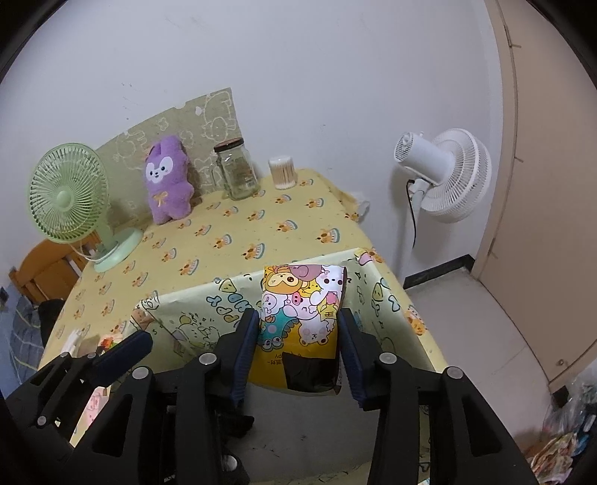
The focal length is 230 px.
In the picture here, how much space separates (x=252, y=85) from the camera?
0.455 m

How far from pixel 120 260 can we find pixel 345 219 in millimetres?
503

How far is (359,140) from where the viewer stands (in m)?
0.594

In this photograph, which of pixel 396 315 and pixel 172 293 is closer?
pixel 396 315

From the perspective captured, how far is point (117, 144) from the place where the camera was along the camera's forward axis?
1.460ft

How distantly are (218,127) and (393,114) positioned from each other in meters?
0.506

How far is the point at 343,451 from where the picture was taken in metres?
0.123

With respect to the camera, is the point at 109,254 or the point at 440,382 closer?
the point at 440,382

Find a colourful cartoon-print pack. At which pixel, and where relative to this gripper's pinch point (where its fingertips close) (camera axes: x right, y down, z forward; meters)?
(302, 320), offset (0.002, -0.005, -0.017)

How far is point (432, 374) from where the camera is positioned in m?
0.069

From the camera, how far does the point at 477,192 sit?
1.341ft

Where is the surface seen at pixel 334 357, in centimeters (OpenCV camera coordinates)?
(1.8, 4.8, 10.1)

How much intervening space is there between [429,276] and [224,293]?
1.189m

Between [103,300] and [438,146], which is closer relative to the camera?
[103,300]

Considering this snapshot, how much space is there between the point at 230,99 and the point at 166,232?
368 mm

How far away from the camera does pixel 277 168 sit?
19.36 inches

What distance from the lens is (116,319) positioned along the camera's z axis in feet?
0.928

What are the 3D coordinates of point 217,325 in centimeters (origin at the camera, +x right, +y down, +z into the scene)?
(-6.5, 5.6, 17.6)
